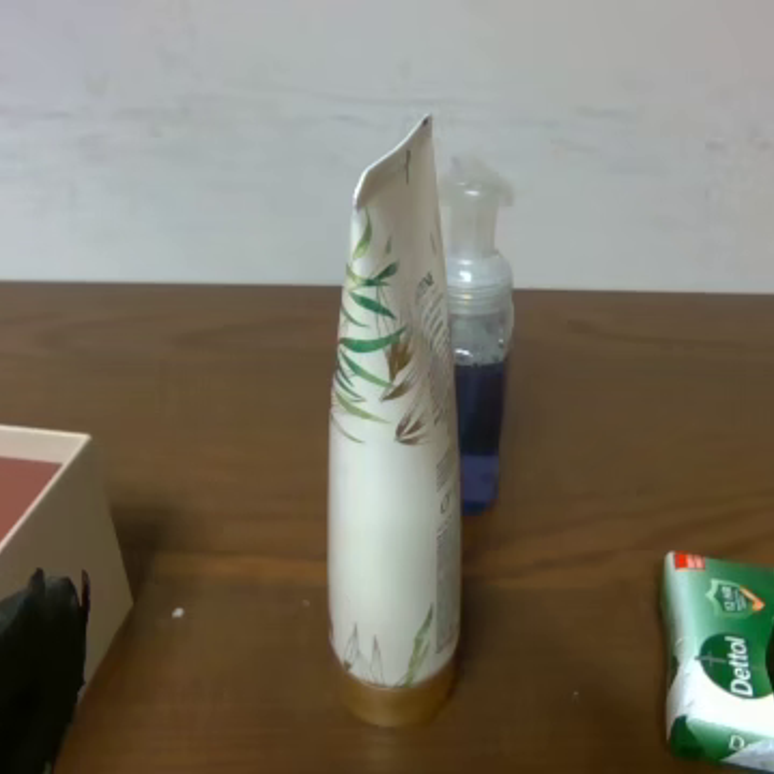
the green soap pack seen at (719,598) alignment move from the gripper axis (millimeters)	right 122, down 130
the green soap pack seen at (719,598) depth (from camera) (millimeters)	288
